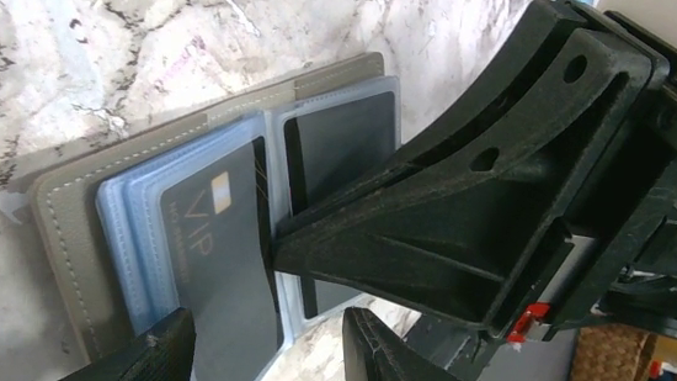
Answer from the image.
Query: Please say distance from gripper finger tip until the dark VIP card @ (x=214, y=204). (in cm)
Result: 4 centimetres
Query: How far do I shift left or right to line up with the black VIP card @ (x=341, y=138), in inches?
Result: 1 inch right
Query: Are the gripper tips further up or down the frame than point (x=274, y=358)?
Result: up
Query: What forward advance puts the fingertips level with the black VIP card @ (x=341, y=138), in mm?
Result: 84 millimetres
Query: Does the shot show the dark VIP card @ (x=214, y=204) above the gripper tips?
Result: yes
